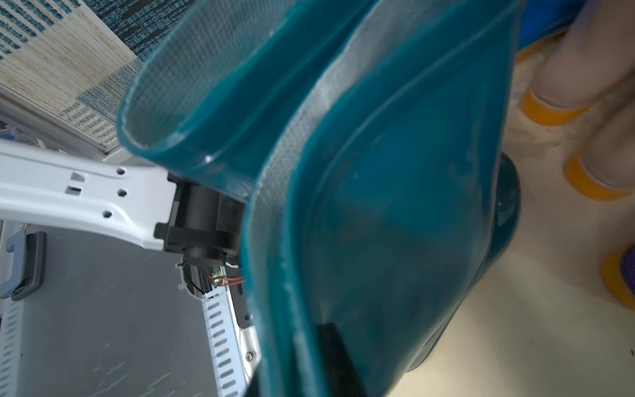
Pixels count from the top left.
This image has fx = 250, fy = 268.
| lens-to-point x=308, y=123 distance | 7.3 centimeters |
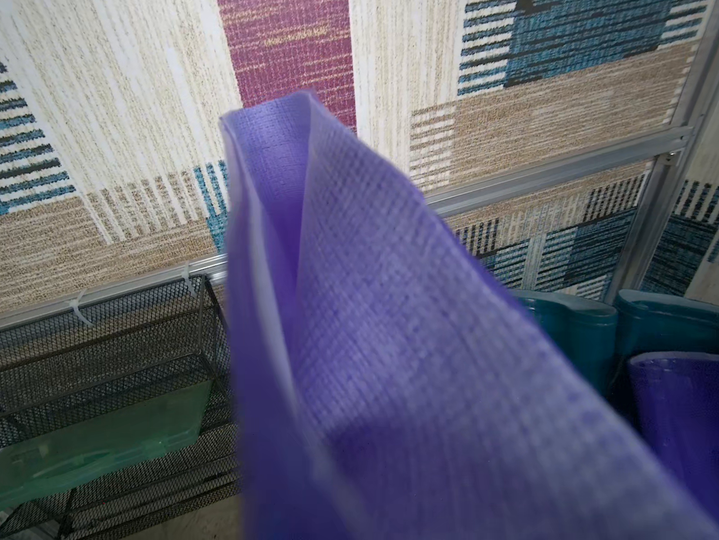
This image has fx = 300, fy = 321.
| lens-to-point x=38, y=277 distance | 32.9 centimeters |
